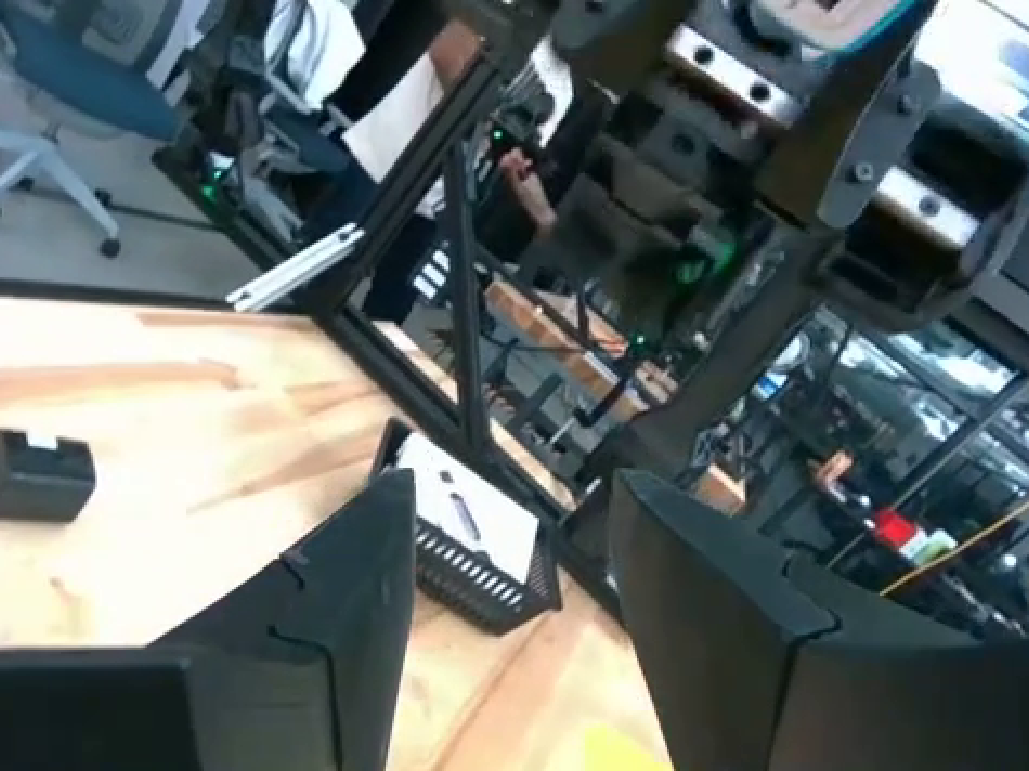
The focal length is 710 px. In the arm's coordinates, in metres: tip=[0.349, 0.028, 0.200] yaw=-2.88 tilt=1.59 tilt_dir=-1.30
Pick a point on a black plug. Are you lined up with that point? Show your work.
Black plug: pixel (33, 475)
Spot straight below the gripper: below the picture
Error right in the picture ≈ -0.106 m
Error up in the picture ≈ 0.174 m
Picture right, in the arm's axes = (cos(yaw), sin(yaw)) = (cos(-2.88), sin(-2.88)) = (-0.966, -0.259)
Picture up, in the arm's axes = (-sin(yaw), cos(yaw)) = (0.259, -0.966)
Move = error right × picture right + error up × picture up = -0.106 × (-0.966, -0.259) + 0.174 × (0.259, -0.966) = (0.147, -0.141) m
New position = tip + move = (0.349, 0.028) + (0.147, -0.141) = (0.496, -0.113) m
Distance to move = √(0.147² + (-0.141)²) = 0.204 m
Lined up (within 0.02 m)? 0.204 ≥ 0.02, so no
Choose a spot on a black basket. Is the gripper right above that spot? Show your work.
Black basket: pixel (460, 581)
Spot straight below the gripper: below the picture
Error right in the picture ≈ 0.123 m
Error up in the picture ≈ 0.297 m
Picture right, in the arm's axes = (cos(yaw), sin(yaw)) = (cos(-2.88), sin(-2.88)) = (-0.966, -0.259)
Picture up, in the arm's axes = (-sin(yaw), cos(yaw)) = (0.259, -0.966)
Move = error right × picture right + error up × picture up = 0.123 × (-0.966, -0.259) + 0.297 × (0.259, -0.966) = (-0.042, -0.319) m
New position = tip + move = (0.349, 0.028) + (-0.042, -0.319) = (0.307, -0.291) m
Distance to move = √((-0.042)² + (-0.319)²) = 0.322 m
Lined up (within 0.02 m)? 0.322 ≥ 0.02, so no
